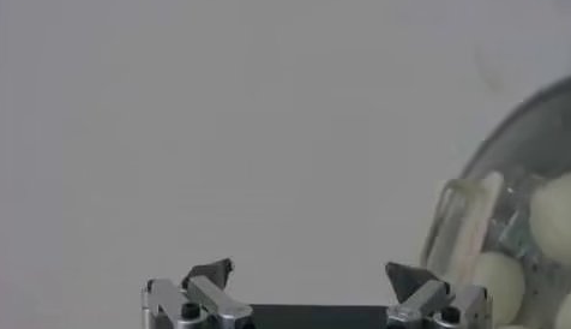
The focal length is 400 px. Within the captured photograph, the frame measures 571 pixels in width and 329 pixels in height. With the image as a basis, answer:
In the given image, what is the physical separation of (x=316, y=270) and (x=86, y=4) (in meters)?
0.66

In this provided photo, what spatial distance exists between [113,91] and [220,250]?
0.36 m

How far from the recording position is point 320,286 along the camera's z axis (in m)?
0.67

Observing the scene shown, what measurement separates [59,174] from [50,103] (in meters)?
0.14

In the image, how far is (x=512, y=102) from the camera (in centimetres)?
71.4

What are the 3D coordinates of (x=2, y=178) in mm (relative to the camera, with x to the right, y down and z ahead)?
(-517, 26, 728)

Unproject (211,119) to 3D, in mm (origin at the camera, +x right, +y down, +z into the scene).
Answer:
(-134, -82, 731)

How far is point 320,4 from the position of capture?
29.62 inches

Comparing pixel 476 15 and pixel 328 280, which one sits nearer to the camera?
pixel 328 280

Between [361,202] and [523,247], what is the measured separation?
31.1 centimetres

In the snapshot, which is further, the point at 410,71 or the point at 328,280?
the point at 410,71

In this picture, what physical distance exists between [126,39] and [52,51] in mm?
146

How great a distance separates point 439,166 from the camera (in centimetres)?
69.8

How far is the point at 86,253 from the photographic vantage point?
69.9 centimetres

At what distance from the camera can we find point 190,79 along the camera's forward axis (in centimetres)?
74.2

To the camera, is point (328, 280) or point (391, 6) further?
point (391, 6)

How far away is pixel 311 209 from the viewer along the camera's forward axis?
0.69 metres

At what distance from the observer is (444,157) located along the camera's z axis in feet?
2.30

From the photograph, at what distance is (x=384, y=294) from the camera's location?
661mm

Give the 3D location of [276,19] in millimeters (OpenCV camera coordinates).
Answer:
(-16, -271, 752)

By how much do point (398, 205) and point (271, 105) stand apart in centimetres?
29.1
